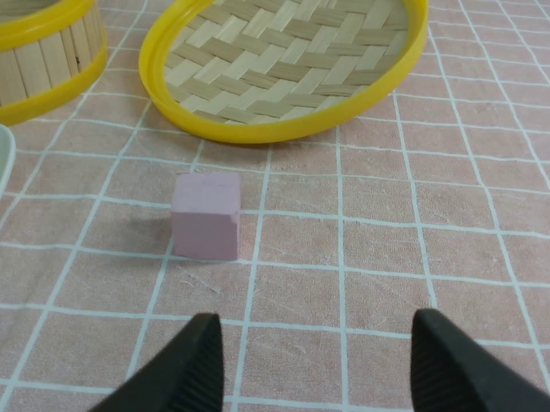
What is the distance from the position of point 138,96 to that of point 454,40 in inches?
12.16

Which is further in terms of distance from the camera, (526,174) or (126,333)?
(526,174)

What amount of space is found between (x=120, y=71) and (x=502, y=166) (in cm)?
30.9

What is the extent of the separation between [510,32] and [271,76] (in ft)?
0.92

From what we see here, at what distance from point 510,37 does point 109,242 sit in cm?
44.2

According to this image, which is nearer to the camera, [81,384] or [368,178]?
[81,384]

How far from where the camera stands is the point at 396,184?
342mm

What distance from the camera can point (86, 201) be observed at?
31.9 cm

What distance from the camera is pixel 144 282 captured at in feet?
0.90

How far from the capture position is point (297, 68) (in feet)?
1.34

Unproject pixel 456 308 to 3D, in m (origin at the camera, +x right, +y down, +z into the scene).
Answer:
(0.095, 0.053, 0.267)

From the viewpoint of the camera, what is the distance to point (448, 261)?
0.955 ft

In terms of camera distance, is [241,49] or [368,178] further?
[241,49]

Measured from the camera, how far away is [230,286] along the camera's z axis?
274 mm

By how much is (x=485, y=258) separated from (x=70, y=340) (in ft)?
0.73

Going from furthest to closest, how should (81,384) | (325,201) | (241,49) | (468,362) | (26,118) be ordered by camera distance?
1. (241,49)
2. (26,118)
3. (325,201)
4. (81,384)
5. (468,362)

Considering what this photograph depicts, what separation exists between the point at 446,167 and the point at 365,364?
17.1cm

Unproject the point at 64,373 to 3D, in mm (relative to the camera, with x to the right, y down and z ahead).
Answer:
(-93, 75, 235)

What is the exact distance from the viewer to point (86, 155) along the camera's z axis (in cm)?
35.2

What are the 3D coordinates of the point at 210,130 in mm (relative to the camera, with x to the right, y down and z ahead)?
(-44, -52, 358)

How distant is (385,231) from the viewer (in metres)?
0.31

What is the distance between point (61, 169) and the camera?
341 millimetres

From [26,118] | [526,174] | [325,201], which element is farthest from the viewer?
[26,118]
